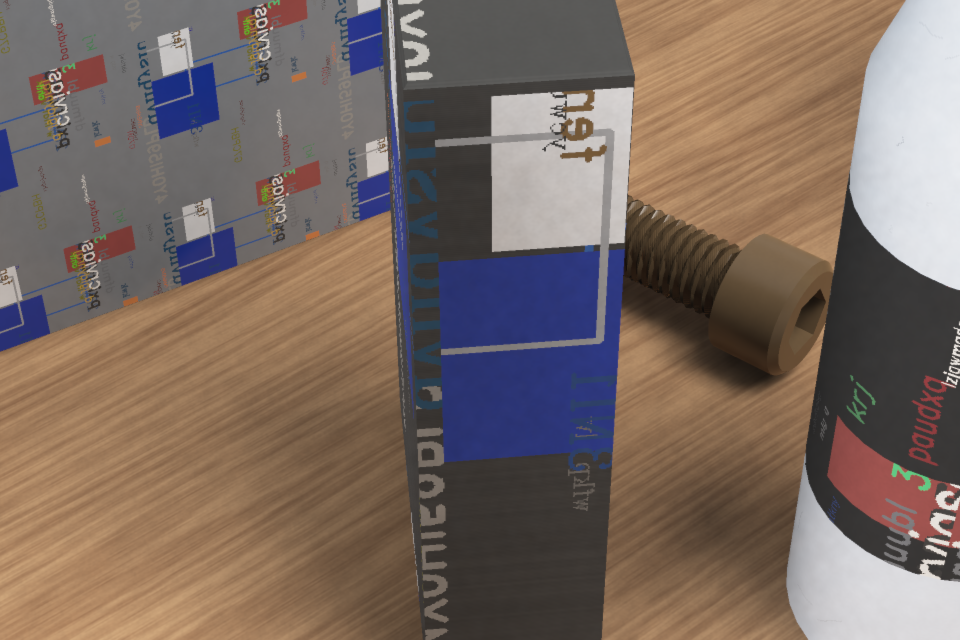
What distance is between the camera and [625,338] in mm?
497

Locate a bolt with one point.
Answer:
(733, 286)

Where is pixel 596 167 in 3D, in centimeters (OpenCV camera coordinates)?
(1.9, -2.5, 32.4)

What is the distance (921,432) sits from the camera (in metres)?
0.365

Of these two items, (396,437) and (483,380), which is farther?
(396,437)

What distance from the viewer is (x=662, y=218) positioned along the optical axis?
49.3 cm

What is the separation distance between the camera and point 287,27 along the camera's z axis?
1.566 ft

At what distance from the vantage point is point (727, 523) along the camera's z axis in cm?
45.2

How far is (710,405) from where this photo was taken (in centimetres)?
48.0

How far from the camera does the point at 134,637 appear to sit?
42.9 centimetres

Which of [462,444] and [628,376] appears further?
[628,376]

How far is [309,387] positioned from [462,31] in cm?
18.2

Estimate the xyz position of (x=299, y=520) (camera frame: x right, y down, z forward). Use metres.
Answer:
(-0.042, 0.047, 0.454)

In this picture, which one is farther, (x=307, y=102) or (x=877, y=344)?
(x=307, y=102)

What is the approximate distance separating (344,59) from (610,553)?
0.469 ft

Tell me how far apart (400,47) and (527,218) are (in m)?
0.037

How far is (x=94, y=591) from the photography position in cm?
43.9

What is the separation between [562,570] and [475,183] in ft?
0.340
